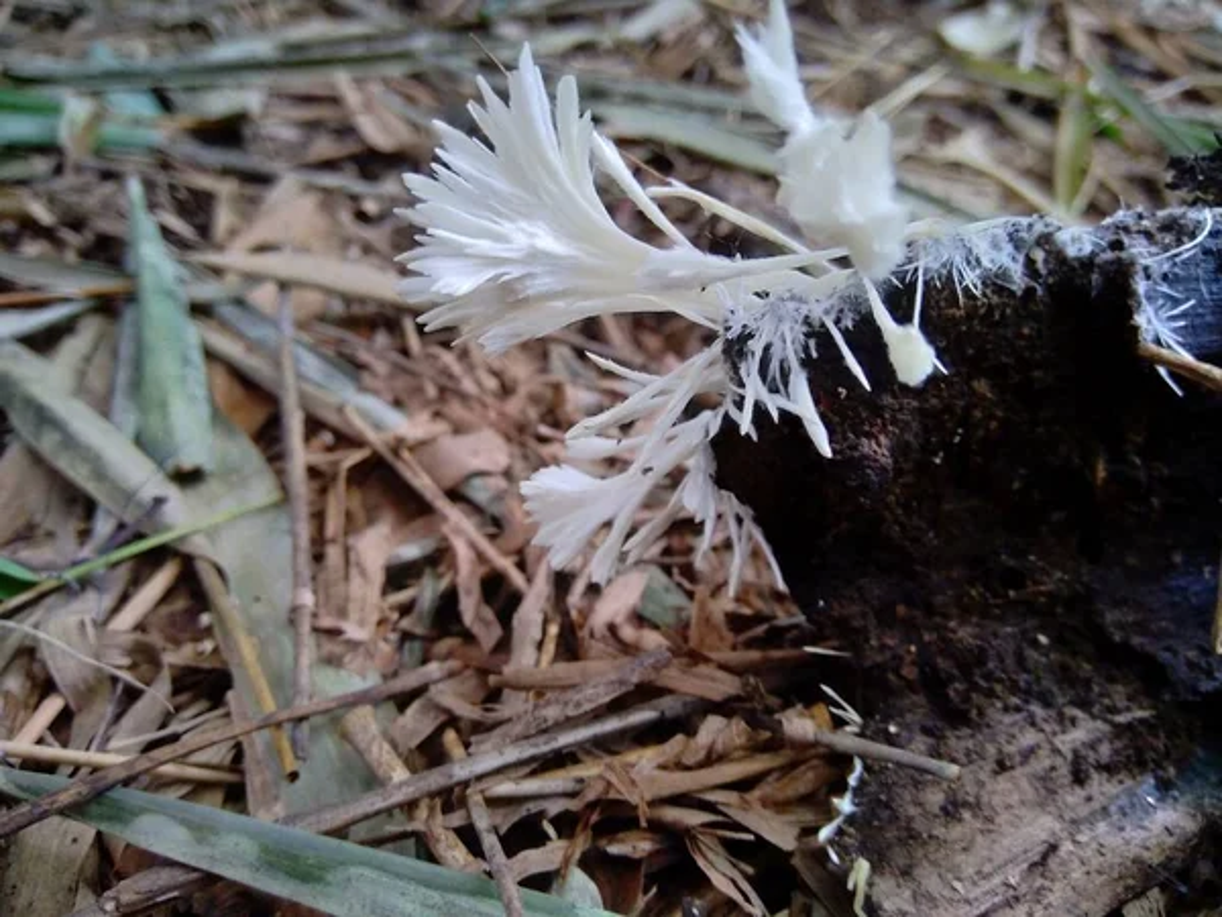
please estimate depth for the green leaf at pixel (168, 353)
[1] 14.2cm
[2] 30.4cm
2
please estimate depth for the spot at pixel (304, 716)
[1] 41.5cm
[2] 24.7cm
2
please estimate depth for the dry brown leaf at pixel (310, 272)
[1] 192.7cm
[2] 60.5cm
[3] 108.0cm
[4] 33.9cm
4
please estimate depth for the curled dry leaf at pixel (473, 591)
[1] 57.7cm
[2] 83.4cm
[3] 27.7cm
[4] 40.0cm
3
please estimate depth for the thin wood stick at pixel (300, 522)
[1] 19.5cm
[2] 40.2cm
[3] 57.6cm
[4] 28.0cm
4
please estimate depth for the green grass blade at pixel (1147, 113)
[1] 159.3cm
[2] 76.2cm
[3] 17.5cm
[4] 36.5cm
4
How far does the spot at pixel (461, 7) lie from the point of view of this shot?
[1] 31.2cm
[2] 44.7cm
[3] 64.0cm
[4] 91.6cm
2
